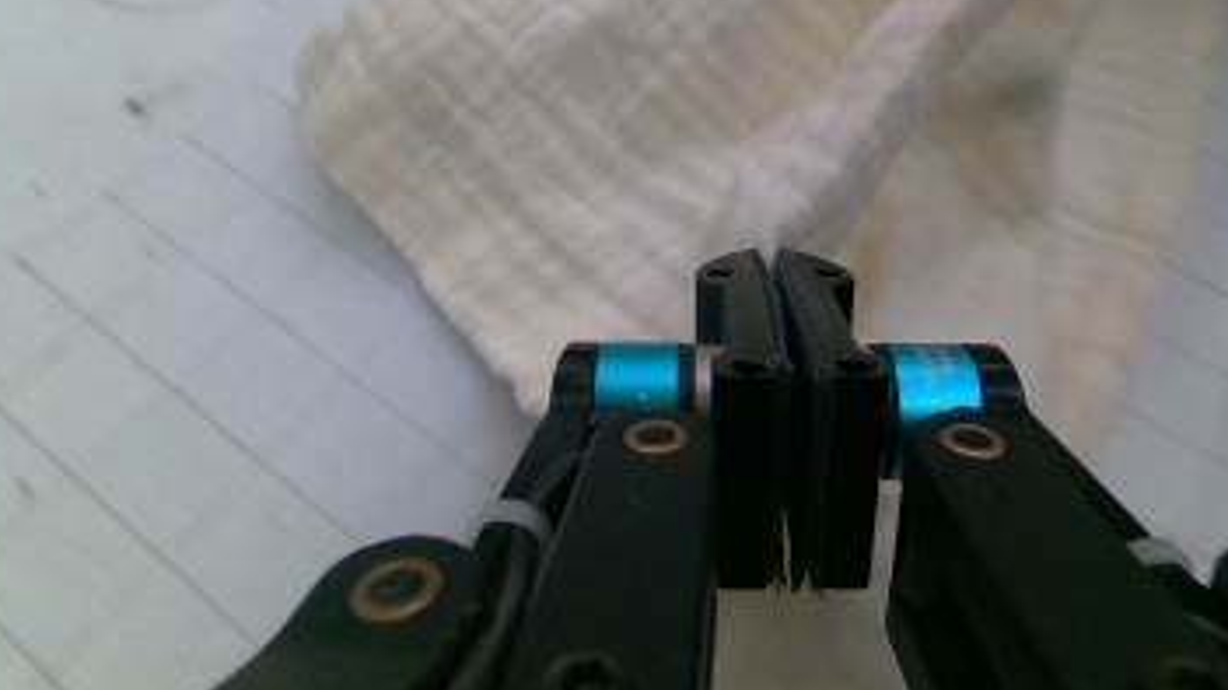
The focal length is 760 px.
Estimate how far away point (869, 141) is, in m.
0.145
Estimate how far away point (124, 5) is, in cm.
19.2
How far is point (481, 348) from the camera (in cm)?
13.5
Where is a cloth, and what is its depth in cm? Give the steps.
Location: (683, 57)
Endpoints: (304, 93), (1186, 165)
Size in the image = √((1186 - 304)² + (165 - 93)²) = 885 px
Physical size ≈ 20.8 cm
Depth = focal length × physical size / size in the image = 760 × 20.8 / 885 = 17.9 cm
